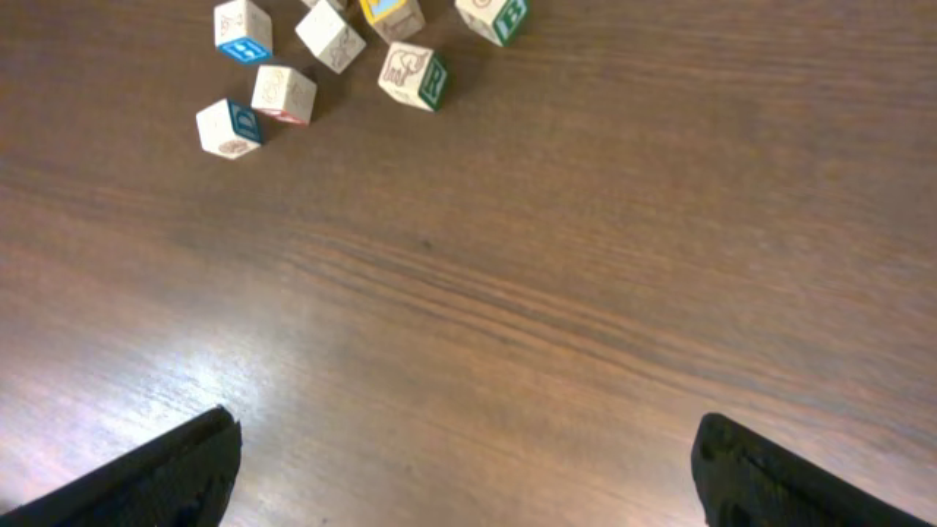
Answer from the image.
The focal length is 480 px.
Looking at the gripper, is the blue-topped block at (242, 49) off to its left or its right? left
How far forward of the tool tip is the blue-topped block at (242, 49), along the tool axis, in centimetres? 32.5
